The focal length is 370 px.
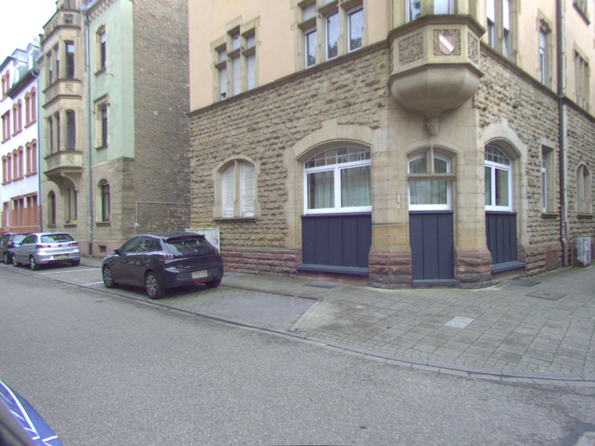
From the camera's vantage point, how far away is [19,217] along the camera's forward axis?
94.9 feet

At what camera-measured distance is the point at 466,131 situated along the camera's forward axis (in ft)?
26.4

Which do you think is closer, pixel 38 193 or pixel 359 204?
pixel 359 204

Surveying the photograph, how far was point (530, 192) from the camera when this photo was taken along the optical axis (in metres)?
9.94

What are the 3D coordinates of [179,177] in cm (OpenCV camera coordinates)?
(-600, -224, 1916)

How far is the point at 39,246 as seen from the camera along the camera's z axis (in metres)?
14.9

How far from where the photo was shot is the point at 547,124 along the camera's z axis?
10928mm

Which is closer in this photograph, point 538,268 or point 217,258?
point 217,258

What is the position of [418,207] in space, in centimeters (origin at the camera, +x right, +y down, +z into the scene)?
(275, -34, 833)

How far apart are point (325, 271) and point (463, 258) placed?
321 centimetres

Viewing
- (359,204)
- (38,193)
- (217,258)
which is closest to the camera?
(217,258)

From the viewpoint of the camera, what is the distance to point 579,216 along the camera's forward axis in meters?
12.5

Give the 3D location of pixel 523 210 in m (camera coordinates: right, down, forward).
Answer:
(6.11, -0.34, 9.74)

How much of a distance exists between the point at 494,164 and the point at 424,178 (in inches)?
93.1

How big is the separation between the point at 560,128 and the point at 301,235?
359 inches

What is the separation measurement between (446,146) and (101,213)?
17.3 m

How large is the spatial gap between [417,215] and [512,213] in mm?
3200

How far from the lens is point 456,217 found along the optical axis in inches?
320

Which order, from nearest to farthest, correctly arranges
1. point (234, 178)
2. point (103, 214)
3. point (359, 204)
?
point (359, 204) < point (234, 178) < point (103, 214)

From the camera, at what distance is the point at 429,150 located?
8.16 m

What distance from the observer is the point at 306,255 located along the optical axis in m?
9.99

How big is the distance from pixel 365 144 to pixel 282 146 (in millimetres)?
2579

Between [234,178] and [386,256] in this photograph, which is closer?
[386,256]
